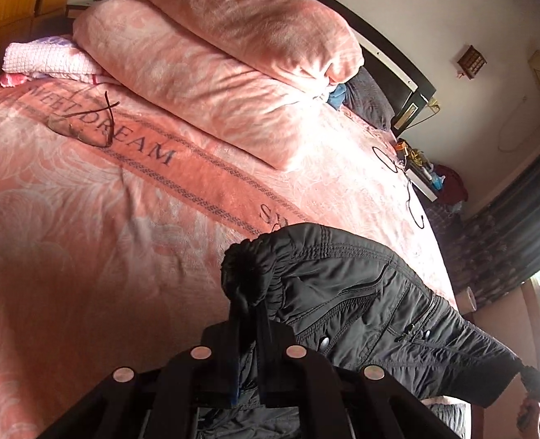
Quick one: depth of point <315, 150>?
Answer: 729 millimetres
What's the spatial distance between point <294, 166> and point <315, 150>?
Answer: 198 millimetres
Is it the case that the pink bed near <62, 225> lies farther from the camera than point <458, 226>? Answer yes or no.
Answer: no
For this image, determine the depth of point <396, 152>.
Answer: 1422 millimetres
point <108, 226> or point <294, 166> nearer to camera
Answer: point <108, 226>
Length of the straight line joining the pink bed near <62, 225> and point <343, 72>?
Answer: 549 millimetres
